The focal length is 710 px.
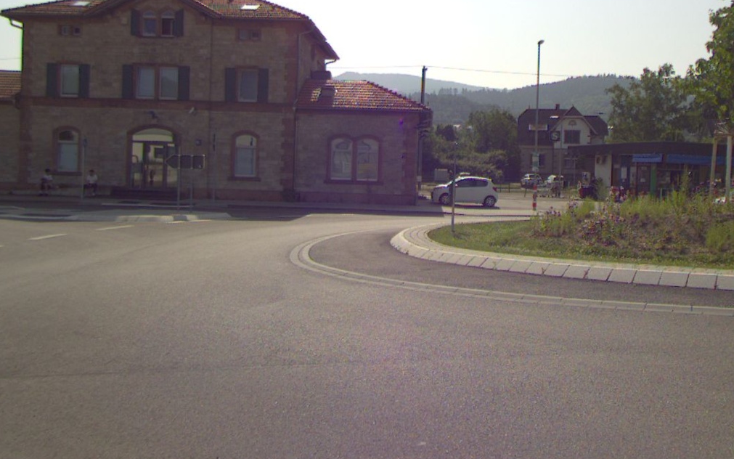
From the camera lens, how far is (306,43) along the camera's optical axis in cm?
3880

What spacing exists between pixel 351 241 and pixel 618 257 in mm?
6796

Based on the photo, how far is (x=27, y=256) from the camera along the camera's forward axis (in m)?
14.0

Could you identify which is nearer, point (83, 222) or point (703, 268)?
point (703, 268)

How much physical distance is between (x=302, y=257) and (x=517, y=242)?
4.40m

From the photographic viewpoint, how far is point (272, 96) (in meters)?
35.2

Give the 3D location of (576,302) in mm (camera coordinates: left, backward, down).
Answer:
(-2433, -8265, 813)

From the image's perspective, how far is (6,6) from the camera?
35476 millimetres

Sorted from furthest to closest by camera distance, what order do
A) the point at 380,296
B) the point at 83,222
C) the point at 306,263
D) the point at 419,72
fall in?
1. the point at 419,72
2. the point at 83,222
3. the point at 306,263
4. the point at 380,296

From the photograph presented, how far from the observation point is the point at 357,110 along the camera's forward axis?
115ft

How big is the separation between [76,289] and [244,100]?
26.2 metres

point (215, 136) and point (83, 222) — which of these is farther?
point (215, 136)

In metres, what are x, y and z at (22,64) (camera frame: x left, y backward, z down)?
(17.19, -36.15, -7.93)

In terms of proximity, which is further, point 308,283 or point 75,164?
point 75,164

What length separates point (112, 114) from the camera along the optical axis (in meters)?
35.8

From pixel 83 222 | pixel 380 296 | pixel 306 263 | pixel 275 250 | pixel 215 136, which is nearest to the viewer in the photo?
pixel 380 296

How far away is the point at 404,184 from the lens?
1392 inches

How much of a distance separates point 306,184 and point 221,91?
6.06m

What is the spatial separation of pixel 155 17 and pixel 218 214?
1453 cm

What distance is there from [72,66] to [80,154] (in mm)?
6296

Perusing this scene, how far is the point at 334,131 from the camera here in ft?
116

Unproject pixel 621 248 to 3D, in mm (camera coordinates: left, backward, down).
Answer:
(-4527, -12568, 321)

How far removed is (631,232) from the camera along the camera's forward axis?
1340 centimetres
